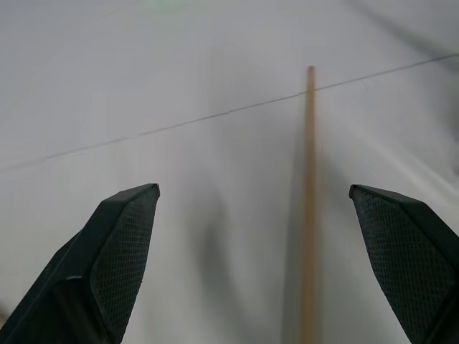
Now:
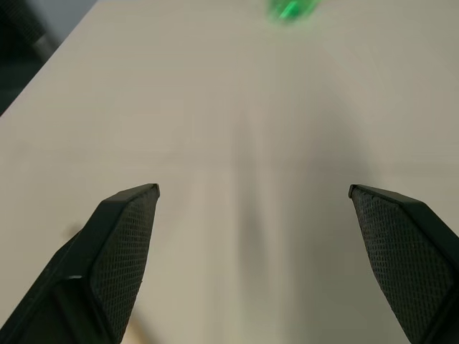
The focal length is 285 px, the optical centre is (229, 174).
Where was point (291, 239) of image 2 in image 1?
[199, 200]
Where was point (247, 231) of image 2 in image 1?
hidden
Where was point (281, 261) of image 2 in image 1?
[193, 225]
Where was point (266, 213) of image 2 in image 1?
[170, 183]
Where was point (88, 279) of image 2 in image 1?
on the gripper
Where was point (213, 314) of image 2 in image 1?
hidden
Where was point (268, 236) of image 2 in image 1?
[176, 204]
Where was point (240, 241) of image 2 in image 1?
hidden
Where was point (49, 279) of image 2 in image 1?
on the gripper
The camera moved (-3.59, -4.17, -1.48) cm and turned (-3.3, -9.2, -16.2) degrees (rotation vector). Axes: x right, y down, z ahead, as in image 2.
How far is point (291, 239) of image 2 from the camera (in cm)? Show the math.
Same point in image 1: (199, 200)
Lens distortion: small
Corrected for the turn = (199, 200) rotated by (3.3, 9.2, 16.2) degrees = (241, 181)
Disparity in y = 181 - 239 = -58 px
Pixels from centre = 181 - 174 = 7 px
Depth = (focal length * move down - pixels from centre * move ahead) / disparity = (285 * (-4.17) - 7 * (-1.48)) / (-58) = (-1188.45 - (-10.36)) / (-58) = -1178.09 / (-58) = 20.3 cm
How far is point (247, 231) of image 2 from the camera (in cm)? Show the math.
Same point in image 1: hidden, so can't triangulate
Depth ~ 21.0 cm
